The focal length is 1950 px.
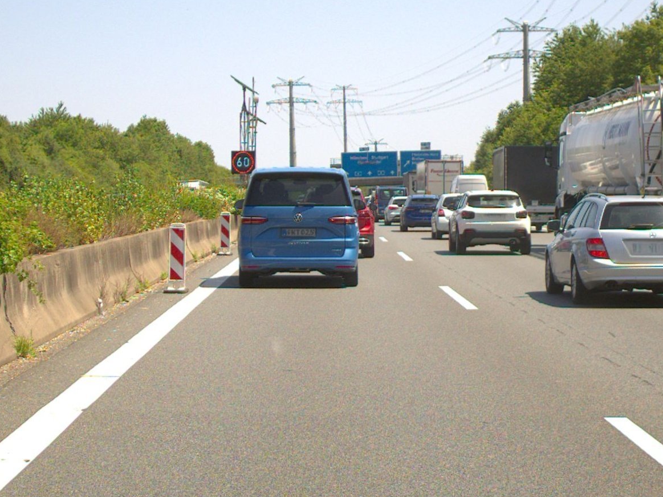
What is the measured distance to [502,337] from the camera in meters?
20.1

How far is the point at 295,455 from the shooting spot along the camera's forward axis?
11.2 meters

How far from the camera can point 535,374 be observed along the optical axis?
16083 millimetres

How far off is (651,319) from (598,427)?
1036 centimetres

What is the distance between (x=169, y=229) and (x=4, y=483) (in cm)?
2366

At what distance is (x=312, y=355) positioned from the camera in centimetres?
1789

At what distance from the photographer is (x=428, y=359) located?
57.2 feet

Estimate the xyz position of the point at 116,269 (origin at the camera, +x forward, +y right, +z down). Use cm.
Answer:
(2517, -278, 27)

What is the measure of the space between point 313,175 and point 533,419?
17.2 metres

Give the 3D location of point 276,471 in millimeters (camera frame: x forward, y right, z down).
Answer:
(10636, -299, 1206)

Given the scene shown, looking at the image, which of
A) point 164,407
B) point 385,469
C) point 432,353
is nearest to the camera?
point 385,469

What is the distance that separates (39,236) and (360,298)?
7878 mm

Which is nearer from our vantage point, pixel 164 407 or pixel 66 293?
pixel 164 407

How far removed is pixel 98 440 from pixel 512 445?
8.19 feet

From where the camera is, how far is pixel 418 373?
16.1m

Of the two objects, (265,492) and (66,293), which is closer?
(265,492)

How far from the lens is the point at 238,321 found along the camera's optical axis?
22.4m

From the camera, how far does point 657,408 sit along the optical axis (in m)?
13.6

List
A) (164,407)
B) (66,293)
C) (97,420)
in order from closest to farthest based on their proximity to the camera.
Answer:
(97,420), (164,407), (66,293)

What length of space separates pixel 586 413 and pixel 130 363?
4961 mm

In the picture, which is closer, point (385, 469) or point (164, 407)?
point (385, 469)

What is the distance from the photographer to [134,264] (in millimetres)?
27468

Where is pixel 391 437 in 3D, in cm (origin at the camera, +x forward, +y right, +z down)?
(1205, 37, 116)
